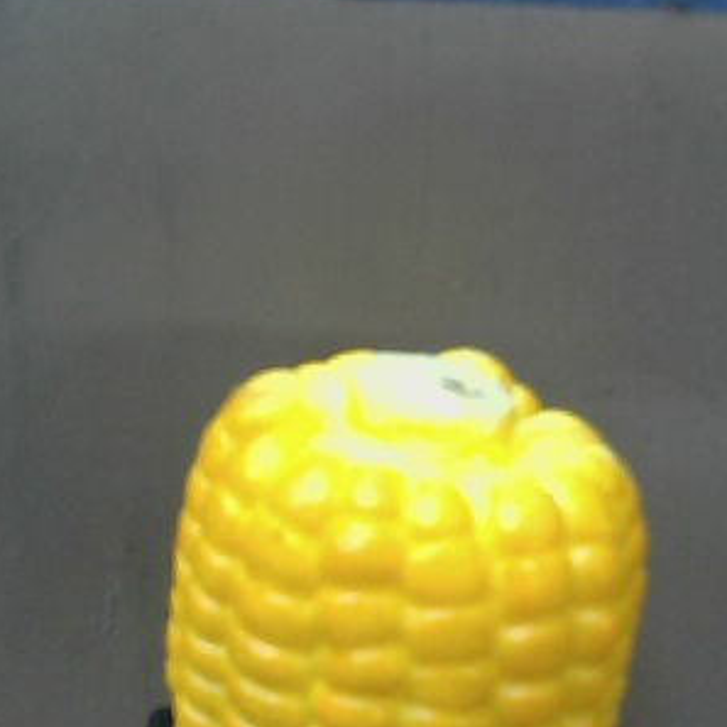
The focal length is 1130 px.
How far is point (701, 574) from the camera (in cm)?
14.8
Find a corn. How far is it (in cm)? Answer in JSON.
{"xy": [410, 586], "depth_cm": 10.2}
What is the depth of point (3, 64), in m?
0.14
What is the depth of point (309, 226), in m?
0.14
